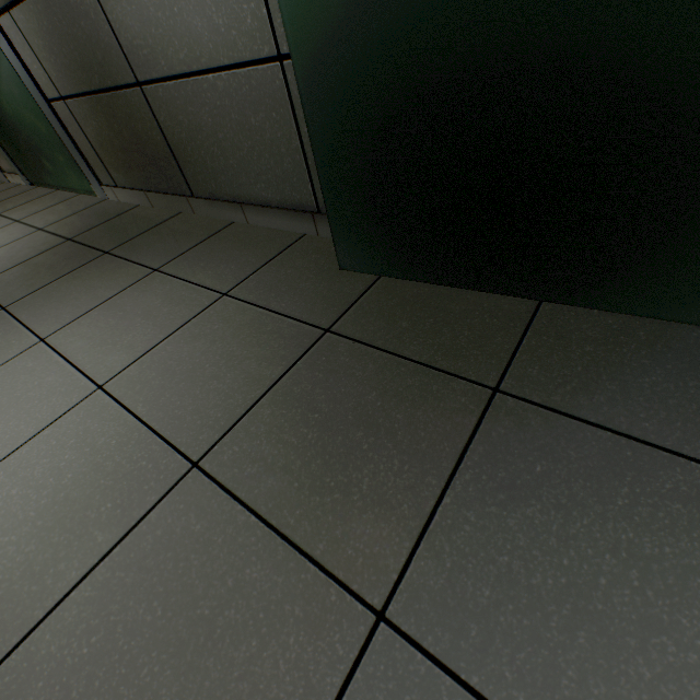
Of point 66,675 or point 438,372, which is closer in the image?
point 66,675

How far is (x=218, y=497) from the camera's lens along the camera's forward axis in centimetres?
73

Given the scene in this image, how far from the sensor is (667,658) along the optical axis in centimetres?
46

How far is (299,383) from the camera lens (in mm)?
924

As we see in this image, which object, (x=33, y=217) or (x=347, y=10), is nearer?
(x=347, y=10)

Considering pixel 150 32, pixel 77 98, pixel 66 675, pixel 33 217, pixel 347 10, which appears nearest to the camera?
pixel 66 675

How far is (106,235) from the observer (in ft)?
6.64

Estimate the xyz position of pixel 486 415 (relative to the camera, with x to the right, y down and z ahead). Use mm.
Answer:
(295, 141, 759)

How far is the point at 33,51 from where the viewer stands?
1916mm

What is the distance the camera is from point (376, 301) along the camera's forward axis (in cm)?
112

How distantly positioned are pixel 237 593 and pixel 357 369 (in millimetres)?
532

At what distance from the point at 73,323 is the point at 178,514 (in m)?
1.07

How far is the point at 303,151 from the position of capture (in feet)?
4.26

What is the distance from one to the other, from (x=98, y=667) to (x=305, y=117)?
3.96ft

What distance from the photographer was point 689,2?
507 mm

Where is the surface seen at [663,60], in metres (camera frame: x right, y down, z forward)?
(0.50, -0.46, 0.55)

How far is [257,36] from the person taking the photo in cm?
111

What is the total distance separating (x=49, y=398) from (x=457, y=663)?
1244 mm

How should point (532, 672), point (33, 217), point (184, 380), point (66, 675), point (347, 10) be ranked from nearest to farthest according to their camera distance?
point (532, 672)
point (66, 675)
point (347, 10)
point (184, 380)
point (33, 217)

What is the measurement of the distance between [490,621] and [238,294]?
3.82 feet

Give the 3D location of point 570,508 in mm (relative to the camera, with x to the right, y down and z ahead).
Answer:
(379, 272, 602)

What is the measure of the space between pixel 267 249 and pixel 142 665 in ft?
4.41

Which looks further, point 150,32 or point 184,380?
point 150,32
